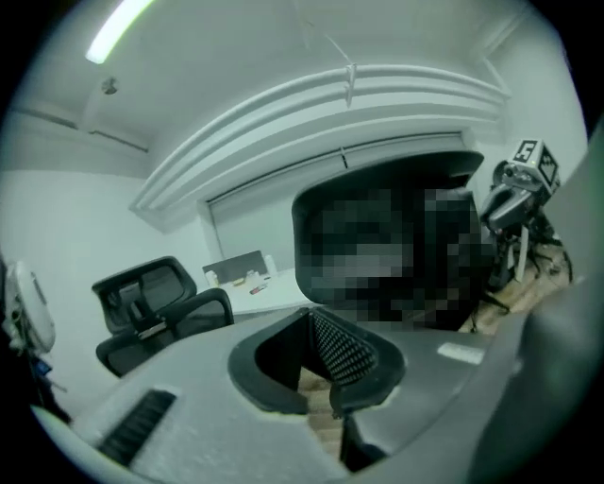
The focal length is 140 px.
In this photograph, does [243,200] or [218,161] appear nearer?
[218,161]

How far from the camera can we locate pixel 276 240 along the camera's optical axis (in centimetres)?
157.8

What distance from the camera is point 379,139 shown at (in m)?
1.247

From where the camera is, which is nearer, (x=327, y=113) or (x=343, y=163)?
(x=327, y=113)

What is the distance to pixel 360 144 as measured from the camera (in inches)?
51.05

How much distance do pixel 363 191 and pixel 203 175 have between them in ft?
5.898

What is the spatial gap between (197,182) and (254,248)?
3.414 feet

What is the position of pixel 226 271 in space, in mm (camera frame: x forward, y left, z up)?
(1343, 816, -324)

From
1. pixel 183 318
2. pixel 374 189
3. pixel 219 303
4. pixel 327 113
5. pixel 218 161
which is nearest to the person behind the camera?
pixel 374 189

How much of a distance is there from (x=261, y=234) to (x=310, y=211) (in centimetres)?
151.9

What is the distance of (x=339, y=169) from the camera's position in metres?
1.393

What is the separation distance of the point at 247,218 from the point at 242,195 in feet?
0.949

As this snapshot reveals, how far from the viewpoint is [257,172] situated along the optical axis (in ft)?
4.558

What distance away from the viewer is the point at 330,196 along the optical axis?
0.130m

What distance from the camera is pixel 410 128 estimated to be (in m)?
1.061

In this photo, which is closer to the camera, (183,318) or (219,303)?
(183,318)

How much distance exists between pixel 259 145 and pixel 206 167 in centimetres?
61.5

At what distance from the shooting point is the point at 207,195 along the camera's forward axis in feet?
4.745

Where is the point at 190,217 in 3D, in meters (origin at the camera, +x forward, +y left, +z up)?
(1.452, 1.401, 0.276)

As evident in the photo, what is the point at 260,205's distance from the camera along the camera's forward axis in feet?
5.053

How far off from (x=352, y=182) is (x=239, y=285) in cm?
134.7

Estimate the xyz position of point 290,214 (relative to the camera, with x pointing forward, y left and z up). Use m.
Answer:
(1.518, 0.161, 0.286)

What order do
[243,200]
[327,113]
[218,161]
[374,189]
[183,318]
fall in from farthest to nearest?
[243,200]
[218,161]
[327,113]
[183,318]
[374,189]
